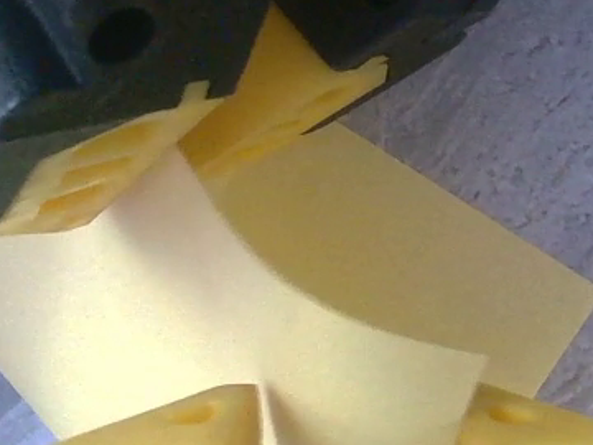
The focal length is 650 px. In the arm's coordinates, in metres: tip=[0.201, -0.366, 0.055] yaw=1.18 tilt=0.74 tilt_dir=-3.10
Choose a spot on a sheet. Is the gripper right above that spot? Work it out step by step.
Sheet: at (348, 256)
Going straight down, the gripper lands at: (346, 418)
Error right in the image ~ -0.011 m
Error up in the image ~ 0.026 m
Image right, in the arm's axes = (cos(yaw), sin(yaw)) = (cos(1.18), sin(1.18)) = (0.381, 0.925)
Image up, in the arm's axes = (-sin(yaw), cos(yaw)) = (-0.925, 0.381)
Move = error right * image right + error up * image up = -0.011 * (0.381, 0.925) + 0.026 * (-0.925, 0.381) = (-0.028, 0.000) m
New position = tip + move = (0.201, -0.366) + (-0.028, 0.000) = (0.173, -0.366) m
Distance to move = sqrt((-0.028)**2 + 0.000**2) = 0.028 m
Lined up (within 0.02 m)? 0.028 >= 0.02, so no
